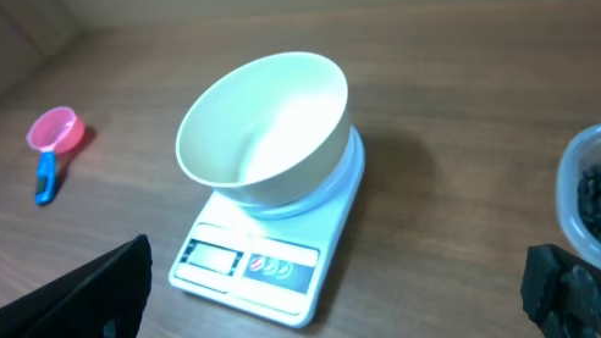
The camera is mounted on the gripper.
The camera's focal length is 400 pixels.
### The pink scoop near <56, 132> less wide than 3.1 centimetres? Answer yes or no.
no

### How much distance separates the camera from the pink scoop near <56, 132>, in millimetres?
620 millimetres

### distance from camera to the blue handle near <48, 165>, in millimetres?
553 millimetres

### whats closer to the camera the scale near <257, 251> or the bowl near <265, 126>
the scale

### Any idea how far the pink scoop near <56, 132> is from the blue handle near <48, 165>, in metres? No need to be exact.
0.09 metres

